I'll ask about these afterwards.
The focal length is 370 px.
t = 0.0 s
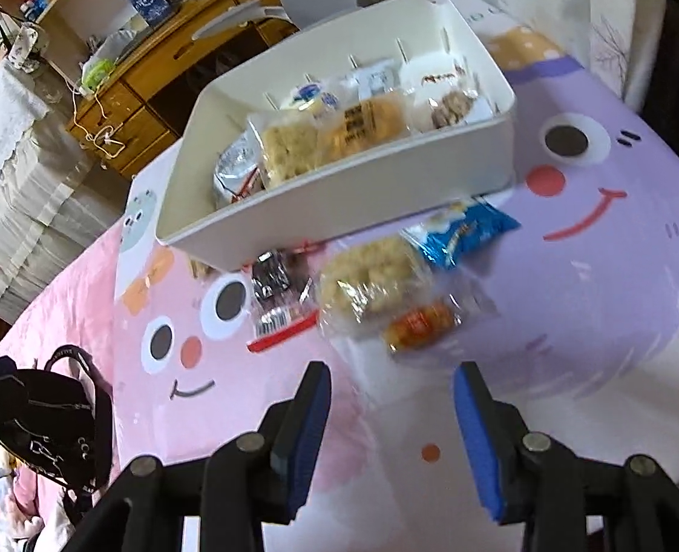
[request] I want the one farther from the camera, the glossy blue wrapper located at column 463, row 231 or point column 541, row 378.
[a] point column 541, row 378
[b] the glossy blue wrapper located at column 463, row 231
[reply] [b]
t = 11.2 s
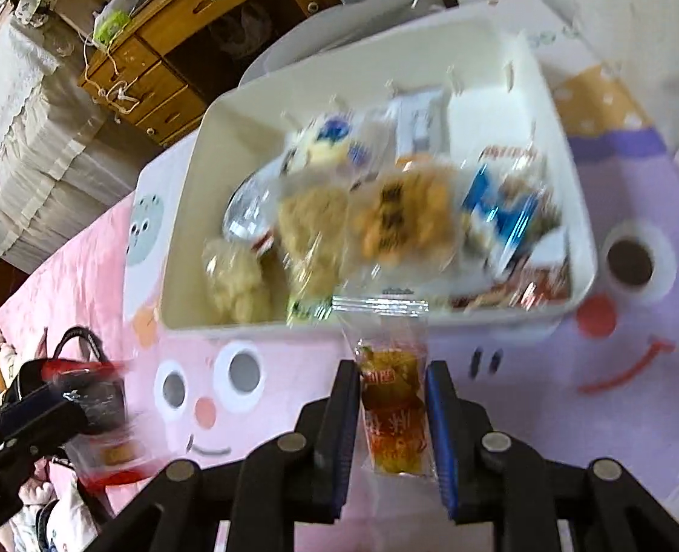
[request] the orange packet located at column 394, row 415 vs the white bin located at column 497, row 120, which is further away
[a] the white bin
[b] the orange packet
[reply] [a]
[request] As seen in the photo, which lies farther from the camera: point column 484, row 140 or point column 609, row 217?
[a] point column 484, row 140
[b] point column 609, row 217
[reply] [a]
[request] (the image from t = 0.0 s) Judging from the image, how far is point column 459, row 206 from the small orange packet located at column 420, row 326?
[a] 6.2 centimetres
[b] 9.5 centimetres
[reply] [b]
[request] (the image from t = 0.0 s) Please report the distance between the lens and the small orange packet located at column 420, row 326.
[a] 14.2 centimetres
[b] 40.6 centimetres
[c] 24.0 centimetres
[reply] [c]
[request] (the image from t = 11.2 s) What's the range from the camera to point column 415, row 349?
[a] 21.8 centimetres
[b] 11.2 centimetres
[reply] [b]
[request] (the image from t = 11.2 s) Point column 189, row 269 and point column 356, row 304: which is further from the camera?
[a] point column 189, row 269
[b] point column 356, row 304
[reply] [a]
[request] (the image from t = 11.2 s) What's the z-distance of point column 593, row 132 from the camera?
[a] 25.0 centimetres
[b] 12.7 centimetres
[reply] [a]
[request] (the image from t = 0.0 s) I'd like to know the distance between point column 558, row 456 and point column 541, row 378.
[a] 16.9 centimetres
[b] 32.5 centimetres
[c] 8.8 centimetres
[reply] [a]
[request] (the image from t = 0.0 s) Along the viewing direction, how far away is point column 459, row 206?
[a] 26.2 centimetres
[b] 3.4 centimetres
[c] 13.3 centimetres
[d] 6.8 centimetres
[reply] [a]
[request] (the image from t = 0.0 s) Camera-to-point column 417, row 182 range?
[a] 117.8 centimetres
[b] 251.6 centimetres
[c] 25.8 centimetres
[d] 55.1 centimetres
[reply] [c]
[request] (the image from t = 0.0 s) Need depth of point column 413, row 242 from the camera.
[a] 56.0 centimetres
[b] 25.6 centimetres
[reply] [b]
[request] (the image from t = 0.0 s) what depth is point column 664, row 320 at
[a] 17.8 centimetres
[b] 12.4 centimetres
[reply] [a]
